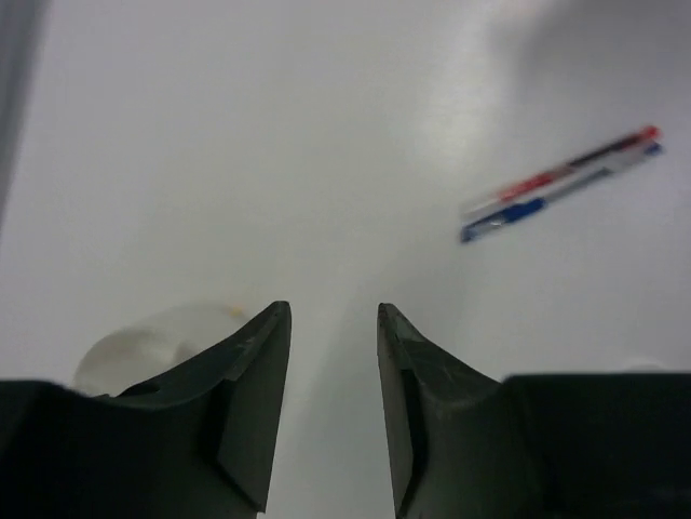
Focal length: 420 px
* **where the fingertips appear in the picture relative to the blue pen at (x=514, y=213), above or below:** below
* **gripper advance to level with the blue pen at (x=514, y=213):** 14.9 cm
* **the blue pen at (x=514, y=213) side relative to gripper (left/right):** right
